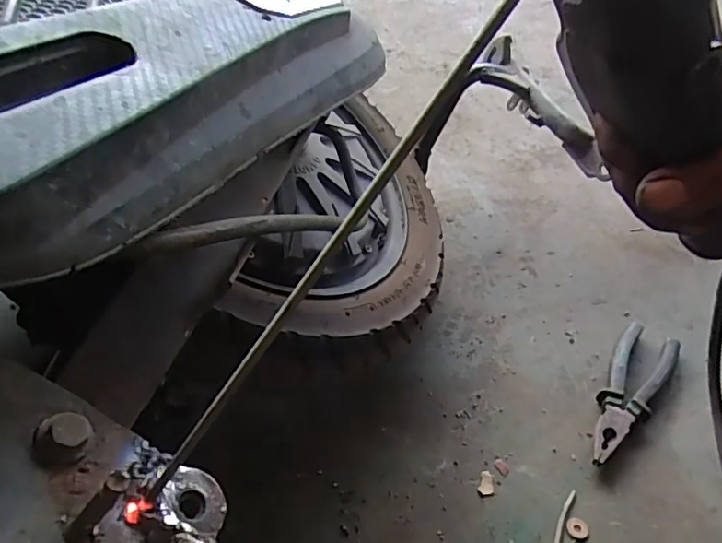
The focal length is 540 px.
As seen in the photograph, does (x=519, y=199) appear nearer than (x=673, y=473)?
No

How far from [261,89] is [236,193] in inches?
2.46

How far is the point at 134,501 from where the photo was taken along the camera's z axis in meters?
0.220

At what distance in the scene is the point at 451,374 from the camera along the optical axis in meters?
0.567

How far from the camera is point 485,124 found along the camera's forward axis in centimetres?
87.3

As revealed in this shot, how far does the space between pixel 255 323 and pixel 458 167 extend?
507 mm

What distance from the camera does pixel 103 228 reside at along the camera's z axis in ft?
0.724

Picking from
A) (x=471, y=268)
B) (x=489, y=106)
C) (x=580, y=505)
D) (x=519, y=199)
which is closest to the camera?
(x=580, y=505)

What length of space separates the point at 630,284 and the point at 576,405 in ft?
0.616

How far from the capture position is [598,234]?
0.703 m

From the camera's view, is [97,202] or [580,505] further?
[580,505]

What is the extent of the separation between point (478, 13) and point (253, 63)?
991 mm

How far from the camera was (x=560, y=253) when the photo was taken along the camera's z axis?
68.5 centimetres

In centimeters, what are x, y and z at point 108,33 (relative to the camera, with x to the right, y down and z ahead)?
(-12.1, -11.4, 26.5)

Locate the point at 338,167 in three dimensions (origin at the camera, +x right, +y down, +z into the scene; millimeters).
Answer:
(-22, -102, 541)

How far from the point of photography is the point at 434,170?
803 millimetres

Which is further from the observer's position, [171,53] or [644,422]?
[644,422]

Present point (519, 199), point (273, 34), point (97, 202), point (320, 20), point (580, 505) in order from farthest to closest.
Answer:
point (519, 199), point (580, 505), point (320, 20), point (273, 34), point (97, 202)

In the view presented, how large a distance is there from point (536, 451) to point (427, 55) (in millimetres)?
773

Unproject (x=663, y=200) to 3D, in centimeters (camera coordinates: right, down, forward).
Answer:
(12.3, -2.9, 22.2)

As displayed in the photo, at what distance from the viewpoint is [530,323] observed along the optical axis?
2.004ft

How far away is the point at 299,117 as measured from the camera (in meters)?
0.353

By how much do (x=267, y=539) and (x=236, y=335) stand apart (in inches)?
7.78
